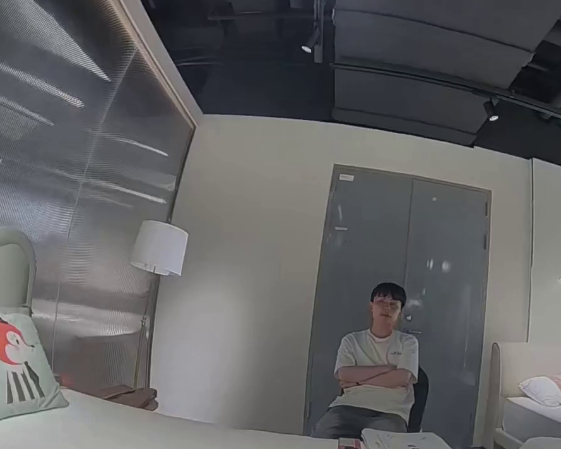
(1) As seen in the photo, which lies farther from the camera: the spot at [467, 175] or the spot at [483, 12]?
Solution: the spot at [467, 175]
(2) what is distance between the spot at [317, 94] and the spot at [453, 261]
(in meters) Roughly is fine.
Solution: 2.0 meters
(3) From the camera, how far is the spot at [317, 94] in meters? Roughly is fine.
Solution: 3.4 meters
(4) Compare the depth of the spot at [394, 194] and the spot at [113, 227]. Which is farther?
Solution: the spot at [394, 194]
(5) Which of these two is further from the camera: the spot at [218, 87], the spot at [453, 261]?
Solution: the spot at [218, 87]
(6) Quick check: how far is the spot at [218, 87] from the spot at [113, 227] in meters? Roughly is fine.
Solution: 1.9 meters
